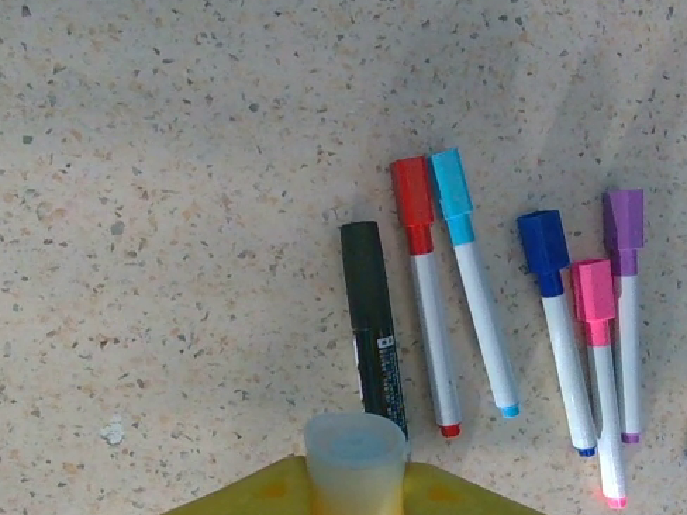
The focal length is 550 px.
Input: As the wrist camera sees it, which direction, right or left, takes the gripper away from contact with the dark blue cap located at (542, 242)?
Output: left
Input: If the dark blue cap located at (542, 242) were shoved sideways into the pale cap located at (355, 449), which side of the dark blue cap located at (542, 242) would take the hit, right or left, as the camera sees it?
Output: left
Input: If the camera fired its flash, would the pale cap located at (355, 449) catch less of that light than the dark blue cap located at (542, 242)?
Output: no
